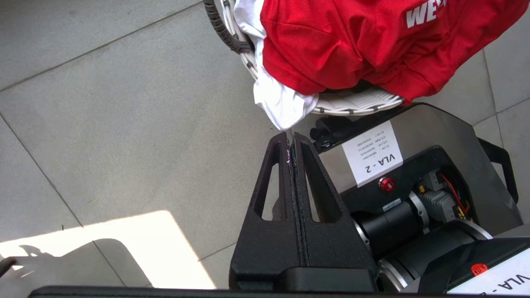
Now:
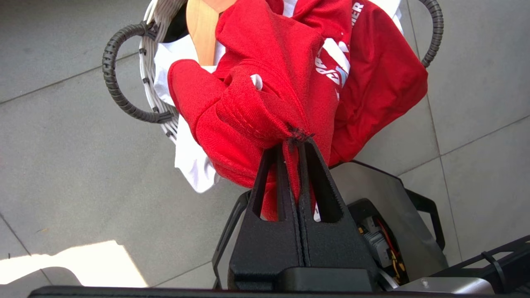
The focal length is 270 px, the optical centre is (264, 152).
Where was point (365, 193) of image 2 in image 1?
[438, 139]
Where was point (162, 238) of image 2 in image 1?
[210, 208]
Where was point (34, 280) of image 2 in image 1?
[87, 252]
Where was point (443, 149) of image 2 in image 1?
[499, 106]
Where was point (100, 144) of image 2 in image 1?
[147, 109]
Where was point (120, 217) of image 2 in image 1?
[169, 187]
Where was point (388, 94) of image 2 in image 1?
[486, 11]
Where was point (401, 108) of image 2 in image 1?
[496, 29]
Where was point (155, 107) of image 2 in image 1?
[236, 35]
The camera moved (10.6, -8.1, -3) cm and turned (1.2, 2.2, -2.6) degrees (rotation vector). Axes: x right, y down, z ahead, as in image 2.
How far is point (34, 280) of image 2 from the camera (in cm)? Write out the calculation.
In image 1: (87, 252)
Lens distortion: small
With the camera's turn undone = (87, 252) rotated by (-1.2, -2.2, 2.6) degrees = (66, 253)
Shift in x = 66 - 34 = 32 px
Pixels from centre = 66 - 264 = -198 px
Depth = (focal length * move right - pixels from centre * move ahead) / shift = (270 * 10.6 - (-198) * (-3)) / 32 = (2862 - 594) / 32 = 2268 / 32 = 70.9 cm
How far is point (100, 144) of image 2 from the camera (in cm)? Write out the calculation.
In image 1: (147, 109)
Lens distortion: small
With the camera's turn undone = (147, 109) rotated by (-1.2, -2.2, 2.6) degrees = (137, 109)
Shift in x = 137 - 100 = 37 px
Pixels from centre = 137 - 264 = -127 px
Depth = (focal length * move right - pixels from centre * move ahead) / shift = (270 * 10.6 - (-127) * (-3)) / 37 = (2862 - 381) / 37 = 2481 / 37 = 67.1 cm
